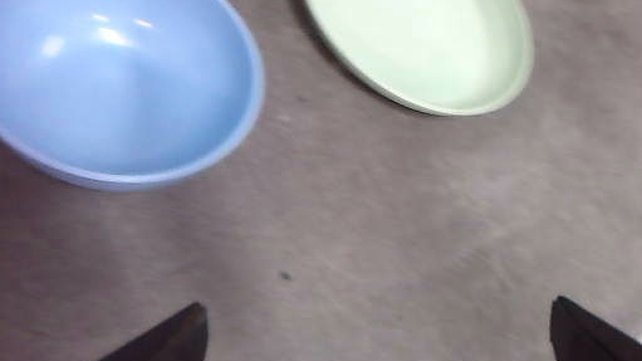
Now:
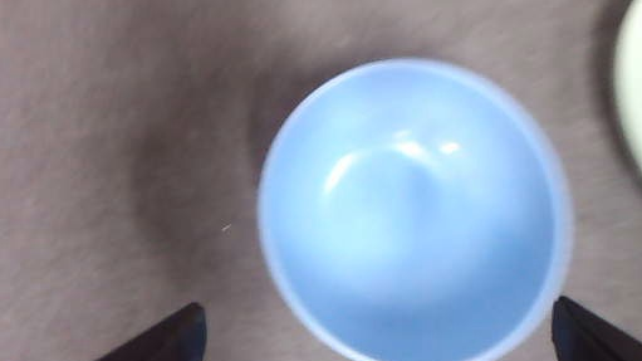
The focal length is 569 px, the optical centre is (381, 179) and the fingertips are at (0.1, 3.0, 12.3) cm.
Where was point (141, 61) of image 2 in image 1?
out of view
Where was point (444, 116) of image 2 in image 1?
out of view
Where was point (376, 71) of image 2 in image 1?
out of view
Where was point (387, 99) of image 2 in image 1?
out of view
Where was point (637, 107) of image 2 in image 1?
[319, 2]
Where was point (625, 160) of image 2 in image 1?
[327, 55]
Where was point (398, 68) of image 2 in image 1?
out of view
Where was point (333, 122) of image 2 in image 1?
[24, 3]
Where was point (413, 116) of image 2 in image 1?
out of view
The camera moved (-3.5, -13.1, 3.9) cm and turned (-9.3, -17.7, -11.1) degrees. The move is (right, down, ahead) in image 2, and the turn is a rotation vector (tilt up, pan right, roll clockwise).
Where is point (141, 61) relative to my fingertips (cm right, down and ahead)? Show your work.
In image 1: out of view, so can't triangulate
Depth ≈ 27.9 cm
Right of the camera = (x - centre x) × depth / focal length = (141 - 381) × 27.9 / 569 = -11.8 cm
Down from the camera = (y - centre y) × depth / focal length = (61 - 179) × 27.9 / 569 = -5.8 cm
Offset = (right, down, depth) - fingertips = (-11.8, -5.8, 27.9) - (0.1, 3.0, 12.3) = (-11.9, -8.8, 15.6) cm
If I closed now, would that point be between the fingertips? no
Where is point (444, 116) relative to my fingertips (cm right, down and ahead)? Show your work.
In image 1: out of view, so can't triangulate
Depth ≈ 28.0 cm
Right of the camera = (x - centre x) × depth / focal length = (444 - 381) × 28.0 / 569 = 3.1 cm
Down from the camera = (y - centre y) × depth / focal length = (116 - 179) × 28.0 / 569 = -3.1 cm
Offset = (right, down, depth) - fingertips = (3.1, -3.1, 28.0) - (0.1, 3.0, 12.3) = (3.0, -6.1, 15.7) cm
If I closed now, would that point be between the fingertips? no
